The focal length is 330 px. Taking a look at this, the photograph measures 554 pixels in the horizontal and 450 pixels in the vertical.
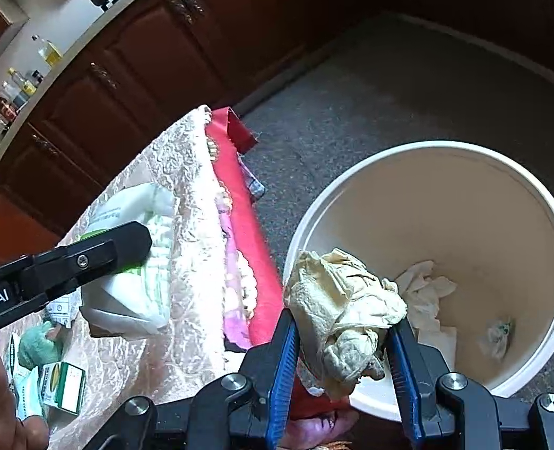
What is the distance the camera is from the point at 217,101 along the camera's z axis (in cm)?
140.5

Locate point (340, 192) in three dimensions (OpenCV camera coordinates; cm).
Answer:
(6.8, -3.5, 34.8)

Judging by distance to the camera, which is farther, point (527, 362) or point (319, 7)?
point (319, 7)

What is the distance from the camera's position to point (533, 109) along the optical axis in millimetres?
715

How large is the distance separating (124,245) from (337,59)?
58.62 inches

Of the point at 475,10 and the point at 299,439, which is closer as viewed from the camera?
the point at 299,439

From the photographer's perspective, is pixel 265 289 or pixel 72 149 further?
pixel 72 149

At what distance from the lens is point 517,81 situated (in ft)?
2.587

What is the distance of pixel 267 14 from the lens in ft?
3.958

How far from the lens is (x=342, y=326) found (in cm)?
10.0

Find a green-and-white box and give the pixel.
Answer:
(63,386)

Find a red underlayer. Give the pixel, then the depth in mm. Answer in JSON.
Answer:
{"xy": [243, 243], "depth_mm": 289}

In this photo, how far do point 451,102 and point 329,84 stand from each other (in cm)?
55.6

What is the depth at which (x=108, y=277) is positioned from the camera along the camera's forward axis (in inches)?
5.96

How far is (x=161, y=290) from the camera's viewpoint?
16.1cm

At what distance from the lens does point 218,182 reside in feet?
1.131

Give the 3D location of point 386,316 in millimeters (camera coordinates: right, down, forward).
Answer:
(36, 31, 102)

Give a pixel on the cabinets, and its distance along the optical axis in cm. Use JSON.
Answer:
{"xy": [164, 36], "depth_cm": 111.8}

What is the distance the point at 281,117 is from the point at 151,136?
59.6 cm

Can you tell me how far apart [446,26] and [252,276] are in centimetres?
137.8
